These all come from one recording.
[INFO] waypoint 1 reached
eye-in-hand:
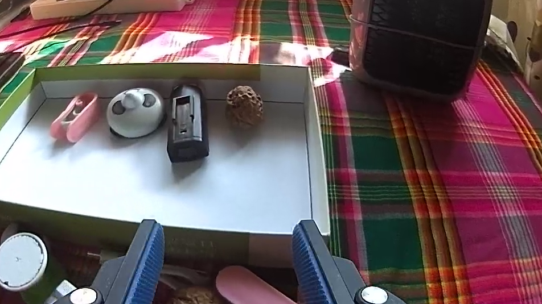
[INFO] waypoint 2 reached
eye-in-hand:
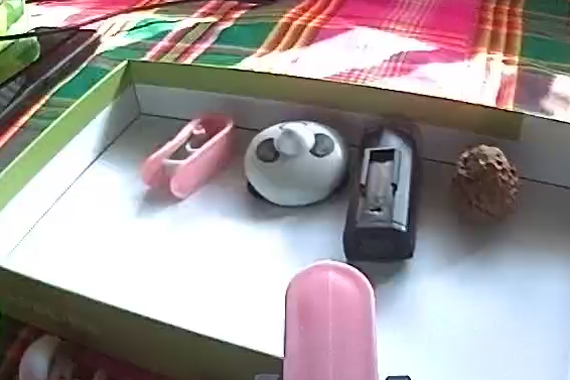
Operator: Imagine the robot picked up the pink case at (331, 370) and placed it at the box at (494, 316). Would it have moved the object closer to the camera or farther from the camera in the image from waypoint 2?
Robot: farther
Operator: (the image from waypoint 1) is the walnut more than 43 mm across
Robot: no
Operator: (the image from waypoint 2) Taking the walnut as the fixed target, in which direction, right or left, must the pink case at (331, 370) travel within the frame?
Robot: right
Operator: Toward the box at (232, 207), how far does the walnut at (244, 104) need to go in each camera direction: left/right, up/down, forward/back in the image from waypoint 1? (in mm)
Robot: left by 9 mm / down by 65 mm / back by 31 mm
